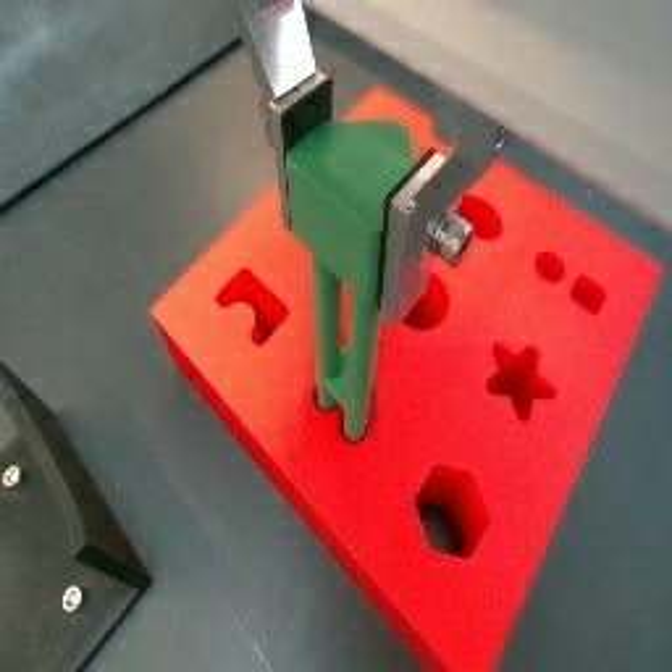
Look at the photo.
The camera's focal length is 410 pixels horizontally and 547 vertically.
### Report the depth value at the point at 379,98.
Approx. 32.5 centimetres.

### What's farther from the viewpoint: the point at 17,486 or the point at 374,544?
The point at 17,486.

### What's the distance to the point at 122,129 from the camera position?
Approx. 39.6 centimetres.

### Is the point at 376,644 more than 10 centimetres from where the picture was taken? Answer yes or no.
Yes.

### Can you estimate how far the point at 329,460 is from the point at 376,644?
Approx. 8.0 centimetres.

